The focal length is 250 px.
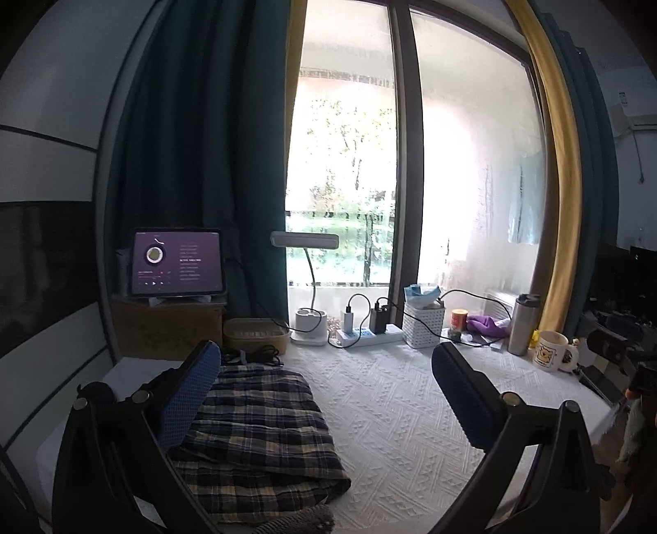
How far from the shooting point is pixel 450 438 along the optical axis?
31.6cm

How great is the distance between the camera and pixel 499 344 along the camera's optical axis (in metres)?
0.59

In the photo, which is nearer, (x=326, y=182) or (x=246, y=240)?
(x=246, y=240)

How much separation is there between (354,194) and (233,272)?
415 millimetres

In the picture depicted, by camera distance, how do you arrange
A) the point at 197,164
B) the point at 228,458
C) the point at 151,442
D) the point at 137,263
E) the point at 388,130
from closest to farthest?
the point at 151,442 → the point at 228,458 → the point at 137,263 → the point at 197,164 → the point at 388,130

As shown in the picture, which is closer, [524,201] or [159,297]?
[159,297]

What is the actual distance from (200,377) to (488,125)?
107.7 centimetres

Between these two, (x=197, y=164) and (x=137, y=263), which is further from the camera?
(x=197, y=164)

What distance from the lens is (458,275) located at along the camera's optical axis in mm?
796

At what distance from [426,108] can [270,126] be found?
1.738ft

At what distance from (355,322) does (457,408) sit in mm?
663

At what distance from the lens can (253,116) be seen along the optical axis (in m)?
0.49

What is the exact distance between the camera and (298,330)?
66.7 centimetres

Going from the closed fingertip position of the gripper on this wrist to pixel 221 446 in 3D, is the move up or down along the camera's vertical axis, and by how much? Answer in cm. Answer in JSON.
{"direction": "down", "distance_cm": 18.2}

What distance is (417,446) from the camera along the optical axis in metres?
0.31

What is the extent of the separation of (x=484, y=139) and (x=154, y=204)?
1.10m

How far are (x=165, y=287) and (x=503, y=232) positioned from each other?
1098 millimetres

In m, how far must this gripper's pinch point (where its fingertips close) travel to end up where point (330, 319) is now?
0.65

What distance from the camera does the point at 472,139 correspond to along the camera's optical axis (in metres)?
0.69

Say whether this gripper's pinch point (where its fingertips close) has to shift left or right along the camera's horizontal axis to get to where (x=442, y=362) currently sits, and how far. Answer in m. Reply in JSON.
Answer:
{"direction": "right", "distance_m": 0.050}

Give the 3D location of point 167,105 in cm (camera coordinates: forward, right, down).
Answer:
(46.0, -41.7, -44.6)

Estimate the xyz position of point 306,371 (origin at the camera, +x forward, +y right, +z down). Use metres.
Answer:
(0.531, -0.042, 0.218)

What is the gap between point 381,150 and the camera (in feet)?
2.33

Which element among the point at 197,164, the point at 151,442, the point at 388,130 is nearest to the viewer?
the point at 151,442

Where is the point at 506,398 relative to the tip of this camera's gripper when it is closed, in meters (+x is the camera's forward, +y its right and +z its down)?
(-0.068, 0.062, 0.008)

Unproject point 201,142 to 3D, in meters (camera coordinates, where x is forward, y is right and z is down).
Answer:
(0.510, -0.305, -0.324)

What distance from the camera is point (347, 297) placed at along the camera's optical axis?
2.584 ft
